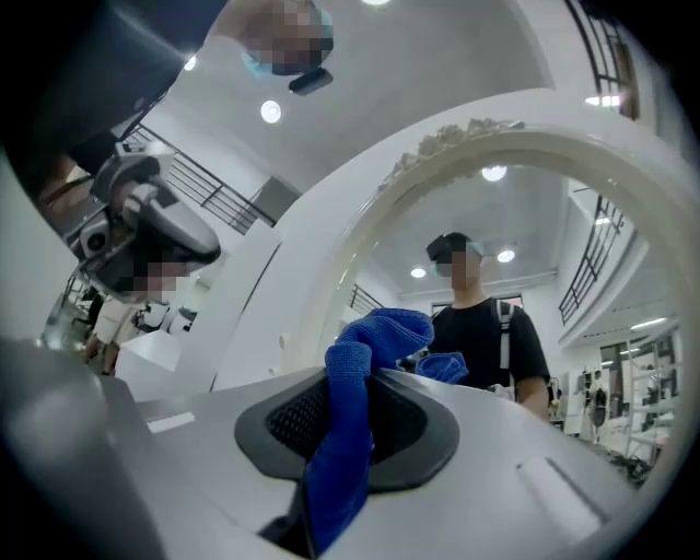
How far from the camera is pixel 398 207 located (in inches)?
12.82

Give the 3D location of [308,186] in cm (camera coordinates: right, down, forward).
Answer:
(-110.7, -267.2, 405.3)

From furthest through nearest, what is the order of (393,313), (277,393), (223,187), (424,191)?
(223,187) → (424,191) → (393,313) → (277,393)

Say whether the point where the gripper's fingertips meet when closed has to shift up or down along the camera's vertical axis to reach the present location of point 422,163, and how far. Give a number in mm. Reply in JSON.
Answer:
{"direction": "up", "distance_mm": 295}

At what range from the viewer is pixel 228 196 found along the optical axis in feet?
9.806

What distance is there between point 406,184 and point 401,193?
0.067 feet

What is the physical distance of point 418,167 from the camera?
0.278 m

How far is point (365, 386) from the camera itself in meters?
0.084

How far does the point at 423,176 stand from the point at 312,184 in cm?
460.8

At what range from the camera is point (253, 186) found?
338.2cm

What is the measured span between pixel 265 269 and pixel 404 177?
1091mm

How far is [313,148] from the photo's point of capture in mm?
3185

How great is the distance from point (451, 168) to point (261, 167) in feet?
16.372

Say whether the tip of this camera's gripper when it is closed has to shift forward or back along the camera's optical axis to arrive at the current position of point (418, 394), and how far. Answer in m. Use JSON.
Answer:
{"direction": "back", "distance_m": 0.042}

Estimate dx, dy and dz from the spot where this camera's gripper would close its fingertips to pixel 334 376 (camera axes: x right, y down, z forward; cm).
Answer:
(-0.2, -0.1, -2.1)

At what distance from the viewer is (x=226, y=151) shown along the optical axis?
2.841 metres

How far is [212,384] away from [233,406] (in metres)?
1.210

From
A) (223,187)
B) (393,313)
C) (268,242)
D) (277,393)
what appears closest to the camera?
(277,393)

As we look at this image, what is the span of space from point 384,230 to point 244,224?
13.269 feet

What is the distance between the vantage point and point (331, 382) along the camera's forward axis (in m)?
0.085

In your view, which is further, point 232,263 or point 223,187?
point 223,187

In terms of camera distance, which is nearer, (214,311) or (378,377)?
(378,377)

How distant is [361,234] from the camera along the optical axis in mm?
325

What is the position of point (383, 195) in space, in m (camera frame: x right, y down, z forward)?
(0.070, -0.185, 0.314)

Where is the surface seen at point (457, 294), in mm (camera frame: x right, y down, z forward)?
(418, 40, 574)

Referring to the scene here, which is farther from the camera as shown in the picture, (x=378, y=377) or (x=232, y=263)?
(x=232, y=263)

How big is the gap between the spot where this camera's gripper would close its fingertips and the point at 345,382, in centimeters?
2.3
